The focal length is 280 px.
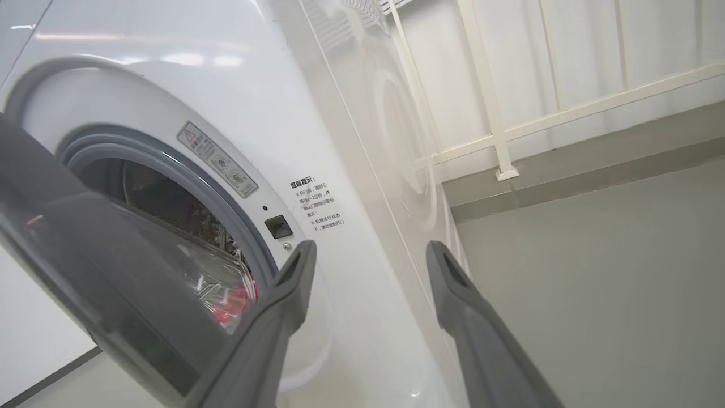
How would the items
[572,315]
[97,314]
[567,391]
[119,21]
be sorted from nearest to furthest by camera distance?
[97,314]
[119,21]
[567,391]
[572,315]

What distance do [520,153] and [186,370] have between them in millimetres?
1163

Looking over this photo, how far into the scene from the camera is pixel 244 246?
0.950ft

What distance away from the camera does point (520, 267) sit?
693mm

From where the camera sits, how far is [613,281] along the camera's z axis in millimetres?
556

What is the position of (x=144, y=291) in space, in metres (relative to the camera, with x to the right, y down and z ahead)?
(-0.116, 0.048, 0.144)

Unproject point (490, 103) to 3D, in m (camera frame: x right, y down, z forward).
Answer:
(0.416, -0.317, 0.877)

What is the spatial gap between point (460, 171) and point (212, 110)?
0.999 metres

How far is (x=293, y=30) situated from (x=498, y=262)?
748mm

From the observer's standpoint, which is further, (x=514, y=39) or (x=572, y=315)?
(x=514, y=39)

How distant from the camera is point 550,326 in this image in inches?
21.06

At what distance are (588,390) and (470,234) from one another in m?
0.523

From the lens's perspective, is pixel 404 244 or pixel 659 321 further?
pixel 659 321

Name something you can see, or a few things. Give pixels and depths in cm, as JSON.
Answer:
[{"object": "low grey kerb", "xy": [595, 170], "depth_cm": 80.3}, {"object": "smooth grey floor", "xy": [611, 272], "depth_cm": 57.4}, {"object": "white railing", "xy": [496, 139], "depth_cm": 92.5}]

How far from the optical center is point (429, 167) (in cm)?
52.2

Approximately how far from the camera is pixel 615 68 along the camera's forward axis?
0.811 metres

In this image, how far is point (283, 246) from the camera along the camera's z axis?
0.278 metres

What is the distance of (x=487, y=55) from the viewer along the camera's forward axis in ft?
2.952
